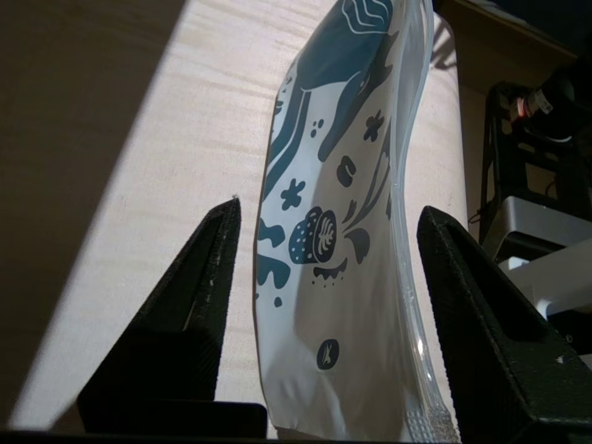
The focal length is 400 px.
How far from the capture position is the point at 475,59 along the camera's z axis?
4.408 ft

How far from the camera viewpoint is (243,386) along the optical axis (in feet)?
0.531

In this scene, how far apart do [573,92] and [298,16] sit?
0.427 metres

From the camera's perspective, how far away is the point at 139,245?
0.565 feet

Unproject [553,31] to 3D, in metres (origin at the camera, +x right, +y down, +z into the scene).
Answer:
(0.755, -0.558, 1.169)

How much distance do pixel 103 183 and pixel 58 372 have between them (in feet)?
0.262

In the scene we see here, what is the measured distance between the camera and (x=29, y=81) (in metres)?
0.187

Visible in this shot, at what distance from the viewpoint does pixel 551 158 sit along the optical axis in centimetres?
57.3

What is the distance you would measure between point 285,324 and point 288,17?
204mm

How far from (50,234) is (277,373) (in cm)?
10.9

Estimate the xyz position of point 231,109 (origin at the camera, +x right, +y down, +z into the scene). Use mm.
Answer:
(-35, -62, 220)

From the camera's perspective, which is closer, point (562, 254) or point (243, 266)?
point (243, 266)

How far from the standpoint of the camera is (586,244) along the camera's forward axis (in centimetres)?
37.4

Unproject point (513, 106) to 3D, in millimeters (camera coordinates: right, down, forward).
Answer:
(316, -167, 578)

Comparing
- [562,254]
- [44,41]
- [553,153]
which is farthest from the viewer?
[553,153]

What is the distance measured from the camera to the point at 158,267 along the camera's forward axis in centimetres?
17.1

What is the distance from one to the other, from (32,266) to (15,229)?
17 mm

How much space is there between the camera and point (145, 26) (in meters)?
0.224

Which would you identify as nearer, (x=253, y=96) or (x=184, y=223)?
(x=184, y=223)

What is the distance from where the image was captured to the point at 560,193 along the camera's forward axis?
552mm

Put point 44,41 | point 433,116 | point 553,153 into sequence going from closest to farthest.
point 44,41 < point 433,116 < point 553,153

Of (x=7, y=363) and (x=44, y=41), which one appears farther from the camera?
(x=44, y=41)

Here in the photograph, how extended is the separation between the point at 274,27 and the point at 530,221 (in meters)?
0.408
